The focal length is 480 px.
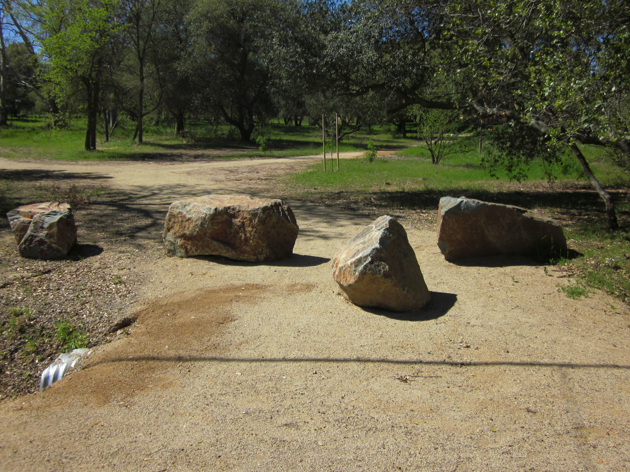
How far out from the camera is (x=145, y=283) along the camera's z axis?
5.76 metres

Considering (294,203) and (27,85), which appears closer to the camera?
(294,203)

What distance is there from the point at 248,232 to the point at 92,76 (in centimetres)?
1586

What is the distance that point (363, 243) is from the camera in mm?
4990

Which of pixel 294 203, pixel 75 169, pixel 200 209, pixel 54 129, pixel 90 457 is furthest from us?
pixel 54 129

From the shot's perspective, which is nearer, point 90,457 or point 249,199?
point 90,457

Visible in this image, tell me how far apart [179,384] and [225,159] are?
1847 centimetres

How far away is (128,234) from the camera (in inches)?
304

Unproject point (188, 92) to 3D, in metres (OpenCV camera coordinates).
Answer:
(-7.34, -8.39, 27.85)

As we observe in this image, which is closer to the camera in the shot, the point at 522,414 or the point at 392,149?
the point at 522,414

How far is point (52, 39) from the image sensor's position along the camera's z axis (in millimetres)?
17393

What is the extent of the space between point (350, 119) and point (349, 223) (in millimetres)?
20680

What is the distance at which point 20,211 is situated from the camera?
6.61m

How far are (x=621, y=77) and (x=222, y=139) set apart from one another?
90.7 feet

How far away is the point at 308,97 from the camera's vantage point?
948 inches

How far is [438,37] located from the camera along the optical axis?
10082 mm

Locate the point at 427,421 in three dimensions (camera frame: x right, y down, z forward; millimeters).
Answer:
(759, 1249, 3269)

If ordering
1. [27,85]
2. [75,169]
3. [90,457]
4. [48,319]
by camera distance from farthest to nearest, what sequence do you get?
[27,85] → [75,169] → [48,319] → [90,457]

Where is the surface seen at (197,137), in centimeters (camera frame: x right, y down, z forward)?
(-743, -622, 3026)

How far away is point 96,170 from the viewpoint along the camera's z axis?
15.8m

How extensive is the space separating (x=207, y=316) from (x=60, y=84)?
58.0 feet

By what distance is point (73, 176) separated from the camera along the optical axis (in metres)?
14.2

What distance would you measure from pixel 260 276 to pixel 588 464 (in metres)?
3.92
